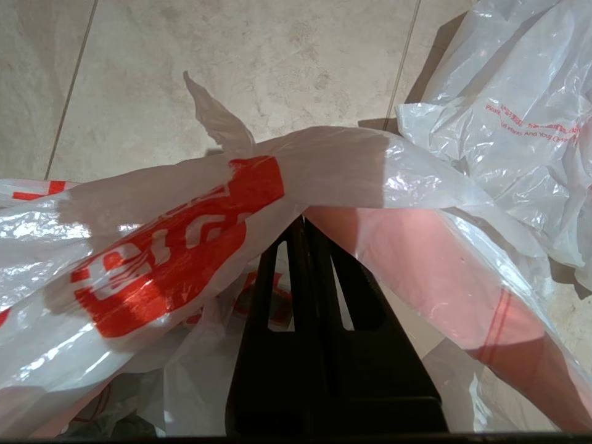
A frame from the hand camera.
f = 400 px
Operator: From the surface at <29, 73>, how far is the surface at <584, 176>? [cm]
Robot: ~49.0 cm
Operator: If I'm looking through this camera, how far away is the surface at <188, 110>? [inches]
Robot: ~14.9 in
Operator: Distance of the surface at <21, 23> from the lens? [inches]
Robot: ~14.2 in
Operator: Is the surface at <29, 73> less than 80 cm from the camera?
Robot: Yep
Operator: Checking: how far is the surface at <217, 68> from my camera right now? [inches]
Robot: ~15.0 in
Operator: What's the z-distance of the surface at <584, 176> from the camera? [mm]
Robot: ~323 mm
